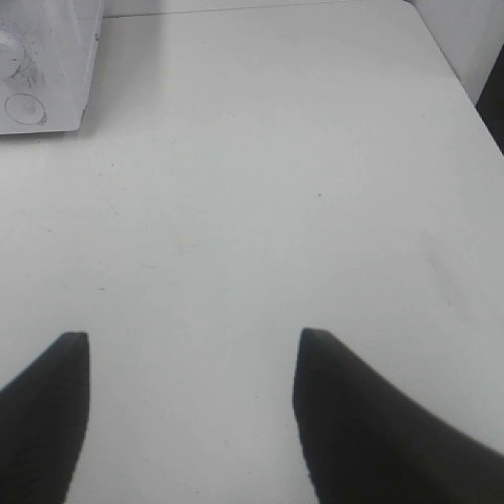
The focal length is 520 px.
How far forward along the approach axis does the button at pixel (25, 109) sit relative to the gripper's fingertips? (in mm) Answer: 411 mm
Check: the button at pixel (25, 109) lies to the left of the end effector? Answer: Yes
